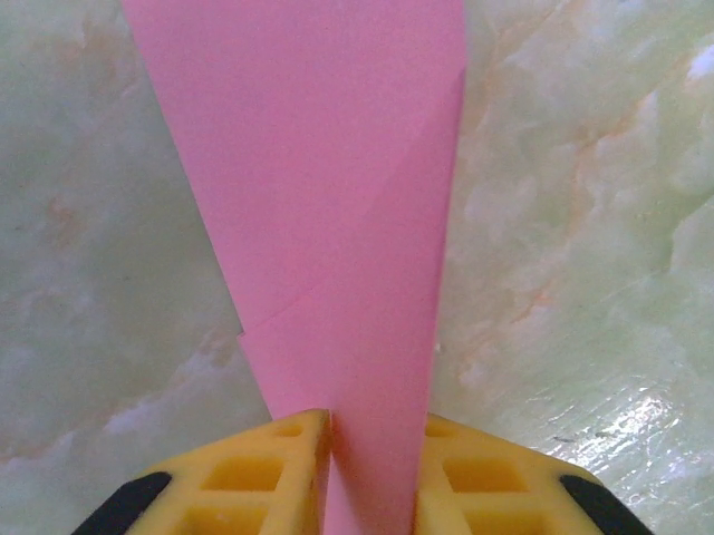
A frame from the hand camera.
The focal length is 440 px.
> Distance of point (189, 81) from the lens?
about 12.1 centimeters
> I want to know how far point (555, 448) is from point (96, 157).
about 14.5 centimeters
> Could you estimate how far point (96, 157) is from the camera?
about 12.3 centimeters
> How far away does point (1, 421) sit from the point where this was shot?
about 12.1 centimeters
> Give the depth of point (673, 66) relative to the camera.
about 11.0 centimeters
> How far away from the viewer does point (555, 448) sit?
about 10.7 centimeters
